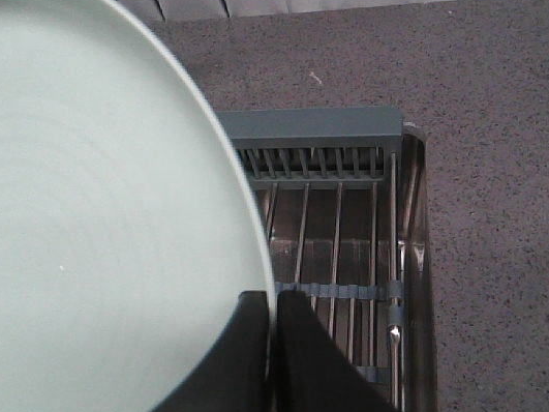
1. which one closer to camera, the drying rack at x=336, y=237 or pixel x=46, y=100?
Pixel x=46, y=100.
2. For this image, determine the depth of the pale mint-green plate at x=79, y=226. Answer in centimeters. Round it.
Around 16 centimetres.
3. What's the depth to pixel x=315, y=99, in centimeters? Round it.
Around 51 centimetres.
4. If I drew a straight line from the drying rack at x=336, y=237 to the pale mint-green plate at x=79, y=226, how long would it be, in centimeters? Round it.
Around 34 centimetres.
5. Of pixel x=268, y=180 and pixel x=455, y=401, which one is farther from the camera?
Pixel x=268, y=180.
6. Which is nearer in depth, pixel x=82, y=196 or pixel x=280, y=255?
Pixel x=82, y=196.
